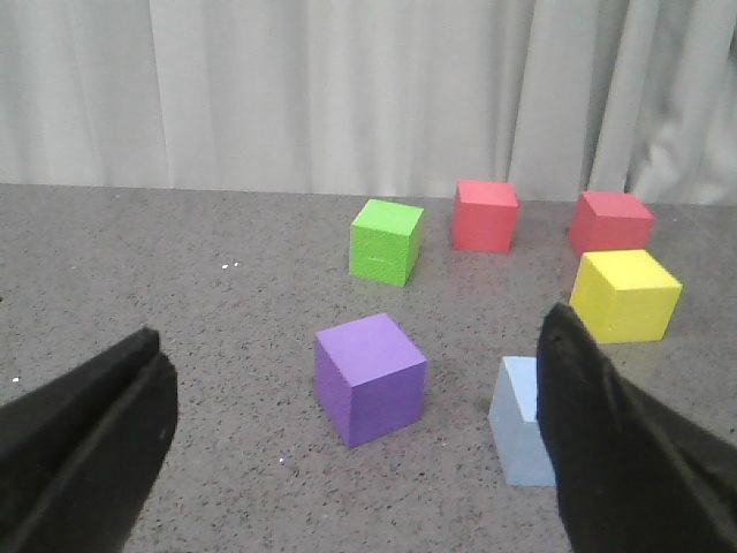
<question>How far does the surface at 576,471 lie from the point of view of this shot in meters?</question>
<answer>0.092 meters.</answer>
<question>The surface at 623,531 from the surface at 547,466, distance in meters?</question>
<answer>0.321 meters.</answer>
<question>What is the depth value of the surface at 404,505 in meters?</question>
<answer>0.364 meters.</answer>
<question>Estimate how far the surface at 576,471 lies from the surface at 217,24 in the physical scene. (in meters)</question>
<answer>0.659 meters.</answer>
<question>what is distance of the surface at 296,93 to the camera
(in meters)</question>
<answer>0.691 meters.</answer>
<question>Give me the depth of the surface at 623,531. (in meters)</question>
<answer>0.079 meters.</answer>
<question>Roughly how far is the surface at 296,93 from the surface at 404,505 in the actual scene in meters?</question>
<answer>0.495 meters.</answer>
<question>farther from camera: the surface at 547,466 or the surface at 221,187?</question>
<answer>The surface at 221,187.</answer>
